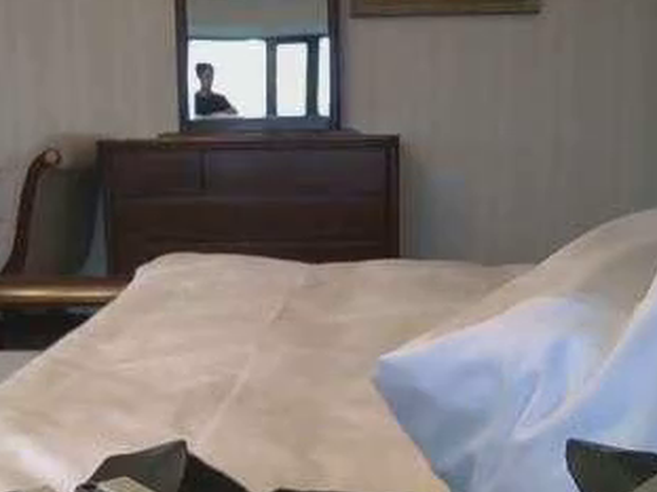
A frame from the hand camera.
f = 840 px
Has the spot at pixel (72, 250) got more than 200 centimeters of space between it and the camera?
yes
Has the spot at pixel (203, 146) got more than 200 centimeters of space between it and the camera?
yes
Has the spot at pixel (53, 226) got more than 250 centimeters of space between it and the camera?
yes
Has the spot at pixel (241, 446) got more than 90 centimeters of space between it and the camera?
no
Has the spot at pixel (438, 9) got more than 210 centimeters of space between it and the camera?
yes
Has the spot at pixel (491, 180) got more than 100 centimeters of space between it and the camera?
yes
